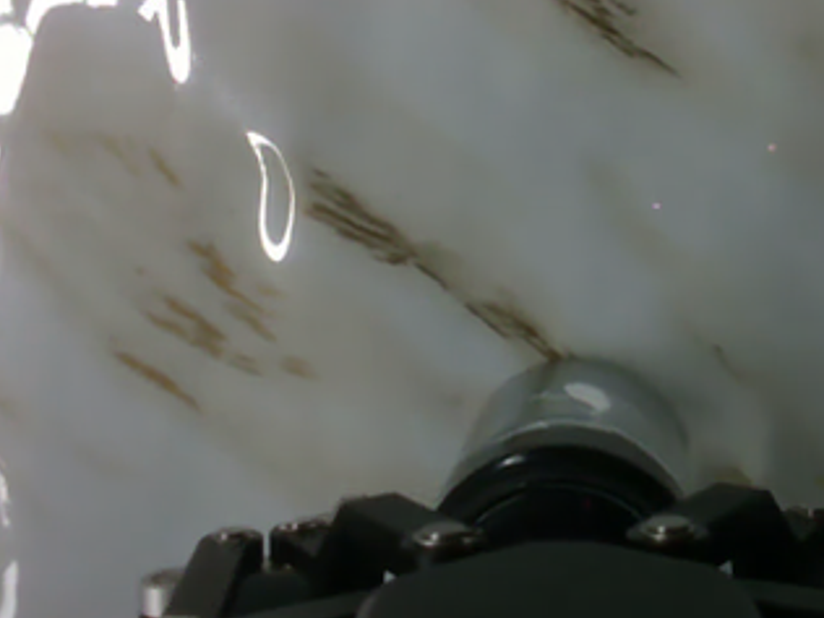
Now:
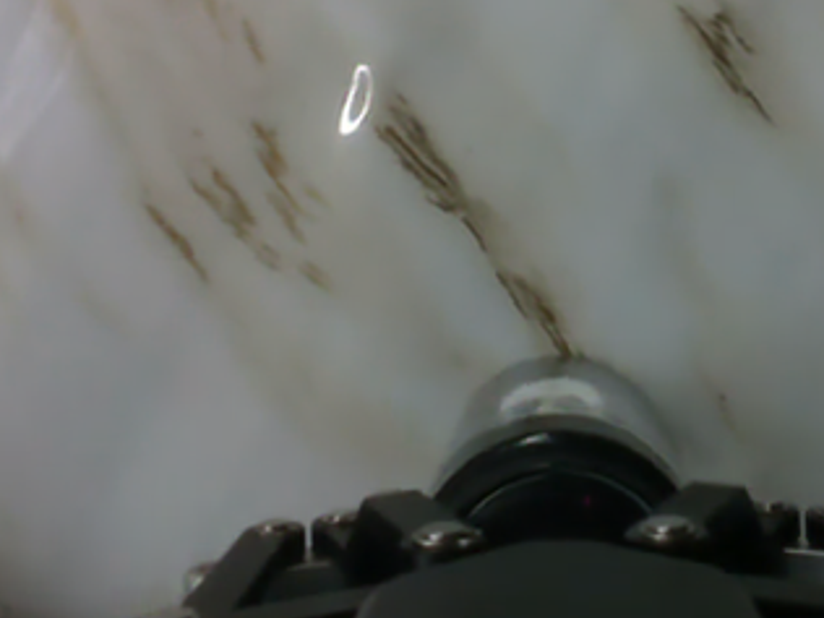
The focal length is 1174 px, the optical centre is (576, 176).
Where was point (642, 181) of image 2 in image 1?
[572, 171]
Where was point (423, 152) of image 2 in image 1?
[357, 216]
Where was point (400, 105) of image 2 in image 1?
[321, 180]
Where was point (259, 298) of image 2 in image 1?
[252, 404]
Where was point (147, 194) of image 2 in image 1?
[115, 343]
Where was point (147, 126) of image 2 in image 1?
[93, 280]
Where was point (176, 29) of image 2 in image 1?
[89, 181]
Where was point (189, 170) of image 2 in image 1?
[146, 308]
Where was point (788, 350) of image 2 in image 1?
[767, 284]
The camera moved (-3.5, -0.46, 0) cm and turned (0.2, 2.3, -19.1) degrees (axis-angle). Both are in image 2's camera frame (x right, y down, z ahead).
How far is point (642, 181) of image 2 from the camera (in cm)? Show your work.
Same point in image 1: (572, 171)
Lens distortion: small
With the camera's turn undone = (572, 171) rotated by (-0.2, -2.3, 19.1) degrees = (527, 166)
Shift in x = 527 - 642 = -115 px
Pixels from centre = 527 - 576 = -49 px
Depth = (focal length · move right - pixels from centre · move ahead) / shift = (1174 · (-3.5) - (-49) · 0) / (-115) = (-4109 - 0) / (-115) = -4109 / (-115) = 35.7 cm
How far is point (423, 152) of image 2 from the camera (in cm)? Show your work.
Same point in image 1: (357, 216)
Lens distortion: small
With the camera's turn undone = (357, 216) rotated by (-0.2, -2.3, 19.1) degrees = (307, 138)
Shift in x = 307 - 423 = -116 px
Pixels from centre = 307 - 576 = -269 px
Depth = (focal length · move right - pixels from centre · move ahead) / shift = (1174 · (-3.5) - (-269) · 0) / (-116) = (-4109 - 0) / (-116) = -4109 / (-116) = 35.4 cm
